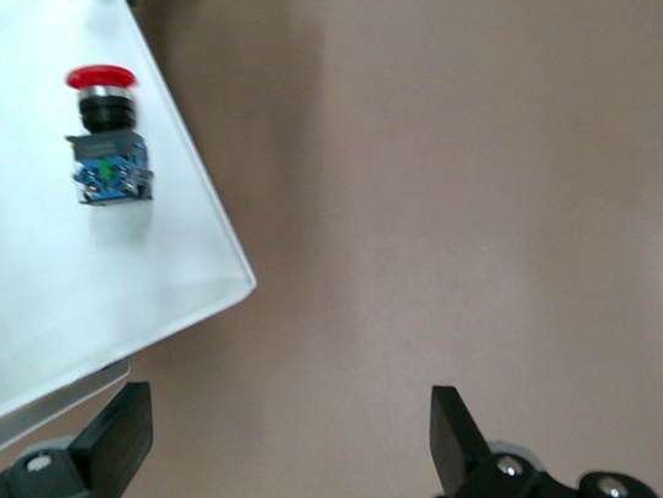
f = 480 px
Which way and how far, horizontally and vertically, to line the fingers up with the button seen at (x=106, y=130)?
Options: left 11.6 centimetres and down 10.1 centimetres | right 11.6 centimetres and up 10.1 centimetres | left 11.6 centimetres and up 10.1 centimetres | right 11.6 centimetres and down 10.1 centimetres
Answer: left 11.6 centimetres and up 10.1 centimetres
Tool tip moves 20 centimetres along its heading. Still short of the button seen at (x=106, y=130) afterwards?
Options: No | Yes
Answer: No
